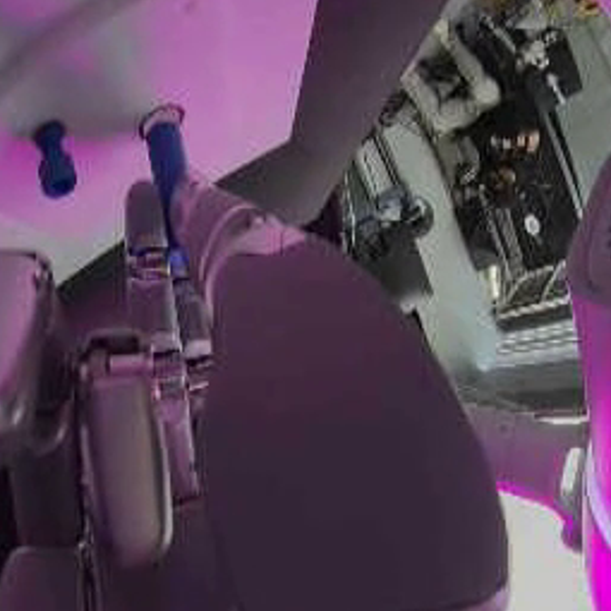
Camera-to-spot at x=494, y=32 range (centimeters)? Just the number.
182

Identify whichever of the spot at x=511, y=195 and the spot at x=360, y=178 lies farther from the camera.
spot at x=511, y=195

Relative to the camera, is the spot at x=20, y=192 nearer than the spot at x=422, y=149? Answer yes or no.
Yes

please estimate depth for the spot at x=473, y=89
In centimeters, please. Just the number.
193

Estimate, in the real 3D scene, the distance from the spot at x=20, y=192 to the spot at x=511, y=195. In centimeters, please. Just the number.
305

